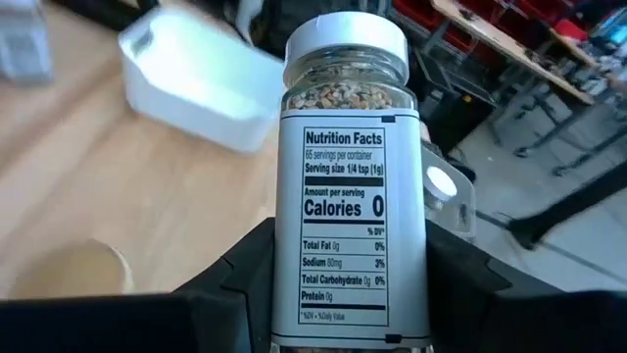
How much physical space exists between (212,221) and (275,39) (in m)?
0.27

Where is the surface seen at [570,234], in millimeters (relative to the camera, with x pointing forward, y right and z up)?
(2578, 2111, -467)

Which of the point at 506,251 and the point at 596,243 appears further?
the point at 596,243

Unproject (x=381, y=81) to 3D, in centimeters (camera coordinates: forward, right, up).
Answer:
(9.4, 2.0, 2.9)

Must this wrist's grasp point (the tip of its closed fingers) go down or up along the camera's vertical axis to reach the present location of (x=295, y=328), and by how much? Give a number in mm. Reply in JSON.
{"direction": "down", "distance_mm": 20}

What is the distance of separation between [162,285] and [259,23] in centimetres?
36.9

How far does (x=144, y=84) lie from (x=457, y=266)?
389 mm

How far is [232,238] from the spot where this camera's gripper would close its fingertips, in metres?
0.27

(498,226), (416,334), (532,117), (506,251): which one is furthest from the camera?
(532,117)

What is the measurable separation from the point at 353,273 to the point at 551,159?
4.53m

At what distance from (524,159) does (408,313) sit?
3937 mm

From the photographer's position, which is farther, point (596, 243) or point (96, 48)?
point (596, 243)

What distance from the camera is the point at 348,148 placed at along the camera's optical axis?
0.294 ft

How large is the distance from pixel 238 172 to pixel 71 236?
18.9cm

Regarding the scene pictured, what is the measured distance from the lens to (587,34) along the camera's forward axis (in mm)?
3269

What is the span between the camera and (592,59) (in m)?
2.98

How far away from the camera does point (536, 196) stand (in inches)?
112.14

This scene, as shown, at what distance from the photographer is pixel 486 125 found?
3.49 meters

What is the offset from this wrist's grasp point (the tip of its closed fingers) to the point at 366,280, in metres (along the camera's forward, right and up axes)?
(-0.028, 0.003, -0.008)

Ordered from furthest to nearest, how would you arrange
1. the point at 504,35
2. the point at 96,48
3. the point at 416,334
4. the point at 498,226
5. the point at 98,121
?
the point at 504,35 > the point at 498,226 > the point at 96,48 > the point at 98,121 > the point at 416,334

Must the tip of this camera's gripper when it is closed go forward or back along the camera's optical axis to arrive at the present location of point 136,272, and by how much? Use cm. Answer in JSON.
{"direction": "forward", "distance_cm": 17.7}

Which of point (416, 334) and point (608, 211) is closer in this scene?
point (416, 334)

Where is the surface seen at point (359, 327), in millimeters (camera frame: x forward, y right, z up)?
(79, 11, -38)

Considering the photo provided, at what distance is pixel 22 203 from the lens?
11.05 inches

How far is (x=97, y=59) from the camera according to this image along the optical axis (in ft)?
1.41

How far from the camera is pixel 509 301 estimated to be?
5.8 centimetres

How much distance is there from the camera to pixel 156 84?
362 mm
